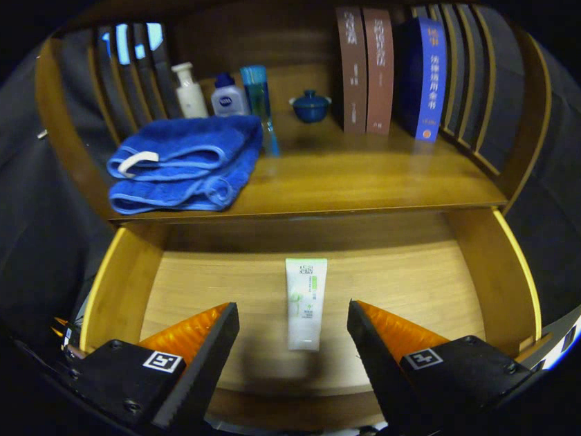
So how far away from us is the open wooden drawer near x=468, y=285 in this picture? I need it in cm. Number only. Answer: 23.8
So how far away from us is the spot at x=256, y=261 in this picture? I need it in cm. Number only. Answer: 32.0
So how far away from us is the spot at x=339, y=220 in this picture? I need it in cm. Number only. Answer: 35.6
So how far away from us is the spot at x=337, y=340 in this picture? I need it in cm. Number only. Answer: 22.8
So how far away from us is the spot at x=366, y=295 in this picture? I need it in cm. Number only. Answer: 26.3
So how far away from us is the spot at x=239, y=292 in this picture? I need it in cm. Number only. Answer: 28.8
